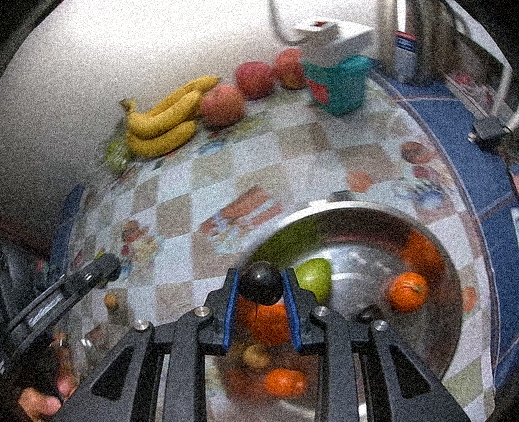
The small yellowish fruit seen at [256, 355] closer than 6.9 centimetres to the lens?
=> no
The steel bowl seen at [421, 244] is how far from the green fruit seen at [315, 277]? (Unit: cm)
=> The 3D distance between the green fruit seen at [315, 277] and the steel bowl seen at [421, 244] comes to 10.9 centimetres.
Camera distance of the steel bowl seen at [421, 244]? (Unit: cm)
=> From the viewpoint of this photo, the steel bowl seen at [421, 244] is 13.8 centimetres away.
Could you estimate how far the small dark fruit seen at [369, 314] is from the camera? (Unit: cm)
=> The camera is separated from the small dark fruit seen at [369, 314] by 13.7 centimetres.
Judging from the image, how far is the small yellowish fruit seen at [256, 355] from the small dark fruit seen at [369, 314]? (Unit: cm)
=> From the small yellowish fruit seen at [256, 355] to the small dark fruit seen at [369, 314] it is 10.7 centimetres.
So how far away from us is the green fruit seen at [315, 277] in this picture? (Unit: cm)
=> In camera coordinates, the green fruit seen at [315, 277] has a depth of 15.3 centimetres.
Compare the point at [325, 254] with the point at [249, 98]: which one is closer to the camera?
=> Weighing the point at [325, 254] against the point at [249, 98] for camera distance, the nearer is the point at [325, 254].
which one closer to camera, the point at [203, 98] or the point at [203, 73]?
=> Of the point at [203, 98] and the point at [203, 73], the lower depth value goes to the point at [203, 98].
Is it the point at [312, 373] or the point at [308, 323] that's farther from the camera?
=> Of the point at [312, 373] and the point at [308, 323], the camera is farther from the point at [312, 373].
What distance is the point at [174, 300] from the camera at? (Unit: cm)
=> From the look of it, the point at [174, 300] is 22.0 centimetres from the camera.
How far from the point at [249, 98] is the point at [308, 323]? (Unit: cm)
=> From the point at [308, 323] to the point at [249, 98] it is 36.5 centimetres.
